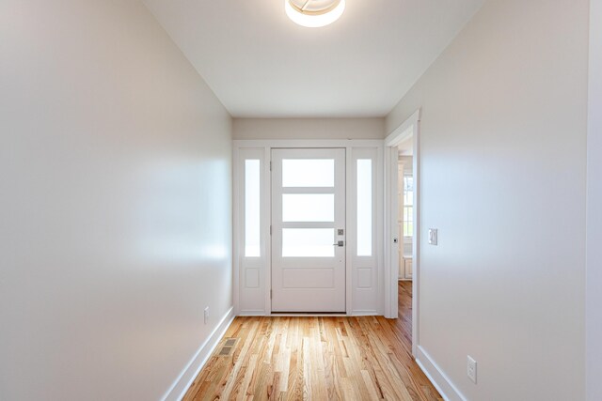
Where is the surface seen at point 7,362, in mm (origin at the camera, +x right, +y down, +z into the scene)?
(-847, 466, 859)

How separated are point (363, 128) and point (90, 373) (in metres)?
3.36

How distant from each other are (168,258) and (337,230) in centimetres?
220

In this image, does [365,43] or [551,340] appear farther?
[365,43]

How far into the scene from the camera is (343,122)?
368 centimetres

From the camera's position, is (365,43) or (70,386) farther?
(365,43)

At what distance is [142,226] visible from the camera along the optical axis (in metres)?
1.59

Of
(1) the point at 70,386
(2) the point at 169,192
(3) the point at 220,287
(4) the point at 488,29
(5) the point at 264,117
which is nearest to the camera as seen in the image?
(1) the point at 70,386

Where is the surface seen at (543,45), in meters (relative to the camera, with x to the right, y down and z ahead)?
(0.99, -0.63, 1.22)

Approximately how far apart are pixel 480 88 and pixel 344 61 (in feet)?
3.21

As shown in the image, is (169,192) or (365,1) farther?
(169,192)

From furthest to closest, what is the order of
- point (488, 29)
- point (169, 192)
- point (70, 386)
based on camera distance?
point (169, 192) → point (488, 29) → point (70, 386)

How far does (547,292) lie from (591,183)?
467mm

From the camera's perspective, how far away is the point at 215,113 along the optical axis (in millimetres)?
2975

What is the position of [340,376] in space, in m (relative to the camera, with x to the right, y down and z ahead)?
(0.31, 1.37, 2.33)

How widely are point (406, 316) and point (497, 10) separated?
3.19m

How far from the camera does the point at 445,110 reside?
6.78 ft

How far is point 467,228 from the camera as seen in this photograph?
1781 millimetres

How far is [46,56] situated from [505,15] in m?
1.94

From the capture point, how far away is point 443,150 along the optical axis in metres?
2.10

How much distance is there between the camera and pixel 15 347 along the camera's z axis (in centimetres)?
88

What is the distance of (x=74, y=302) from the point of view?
1.10 meters

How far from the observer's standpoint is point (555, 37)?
1158 millimetres
